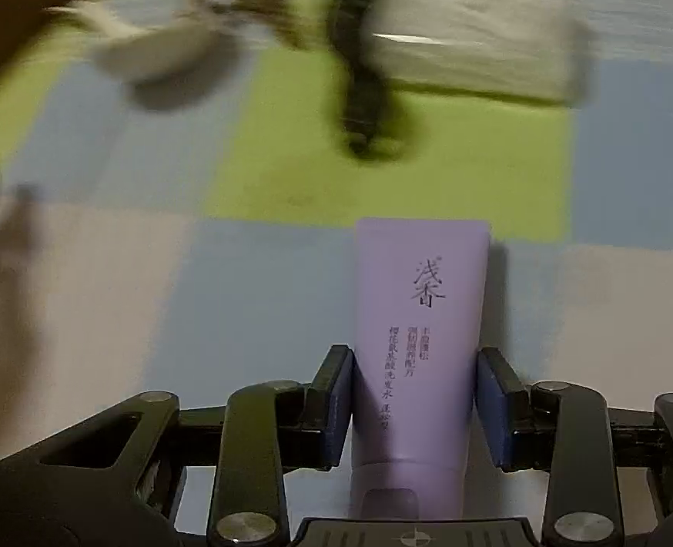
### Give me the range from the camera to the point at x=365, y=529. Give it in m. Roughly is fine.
0.06 metres

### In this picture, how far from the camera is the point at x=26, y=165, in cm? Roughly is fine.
29 centimetres

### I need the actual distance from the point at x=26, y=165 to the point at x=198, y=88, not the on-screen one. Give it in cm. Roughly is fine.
11 centimetres

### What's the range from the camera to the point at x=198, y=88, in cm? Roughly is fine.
28 centimetres

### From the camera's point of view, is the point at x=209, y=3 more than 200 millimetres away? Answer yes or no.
Yes

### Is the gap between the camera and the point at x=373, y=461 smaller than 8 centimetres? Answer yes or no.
No

